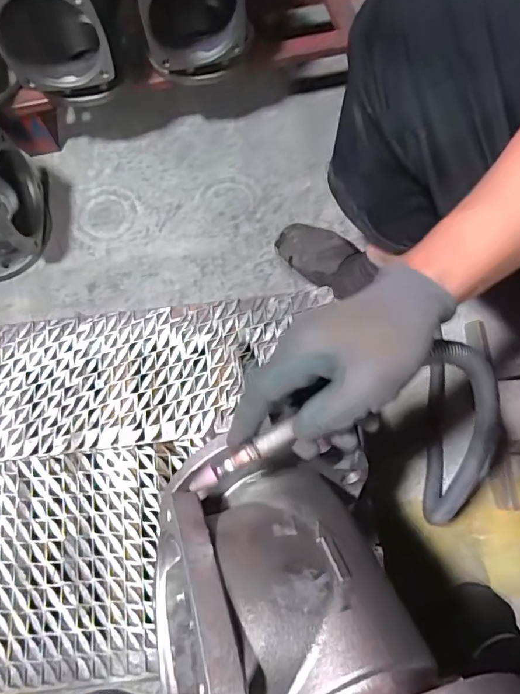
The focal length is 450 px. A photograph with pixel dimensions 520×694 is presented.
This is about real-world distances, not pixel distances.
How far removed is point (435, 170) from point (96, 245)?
0.618 m

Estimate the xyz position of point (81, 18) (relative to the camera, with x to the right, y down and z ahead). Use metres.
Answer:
(-0.305, -0.559, 0.757)

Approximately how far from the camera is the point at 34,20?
744mm

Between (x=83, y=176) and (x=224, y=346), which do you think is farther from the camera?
(x=83, y=176)

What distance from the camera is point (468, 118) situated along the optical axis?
0.400 meters

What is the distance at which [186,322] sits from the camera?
1.857 ft

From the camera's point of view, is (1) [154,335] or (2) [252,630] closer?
(2) [252,630]

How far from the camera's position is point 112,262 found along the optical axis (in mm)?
818

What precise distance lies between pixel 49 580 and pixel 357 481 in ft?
1.123

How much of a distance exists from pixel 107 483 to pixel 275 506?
242 millimetres

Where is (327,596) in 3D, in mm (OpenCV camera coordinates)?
(43, 158, 293)

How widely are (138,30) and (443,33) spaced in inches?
30.17

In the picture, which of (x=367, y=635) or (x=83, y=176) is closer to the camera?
(x=367, y=635)

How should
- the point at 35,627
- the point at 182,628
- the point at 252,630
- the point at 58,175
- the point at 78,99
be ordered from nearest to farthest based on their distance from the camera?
the point at 252,630, the point at 182,628, the point at 35,627, the point at 78,99, the point at 58,175

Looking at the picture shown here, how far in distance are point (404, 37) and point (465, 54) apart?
0.204ft

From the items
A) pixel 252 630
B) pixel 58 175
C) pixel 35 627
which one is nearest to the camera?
pixel 252 630

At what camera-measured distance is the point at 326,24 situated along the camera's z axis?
0.956 metres

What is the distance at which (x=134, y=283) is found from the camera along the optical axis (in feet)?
2.620

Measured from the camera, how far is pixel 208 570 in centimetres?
28.9

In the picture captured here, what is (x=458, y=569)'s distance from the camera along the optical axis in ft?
2.175

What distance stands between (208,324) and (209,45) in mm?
495

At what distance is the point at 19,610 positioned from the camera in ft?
1.570

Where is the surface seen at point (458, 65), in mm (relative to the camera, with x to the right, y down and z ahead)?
(162, -230, 367)
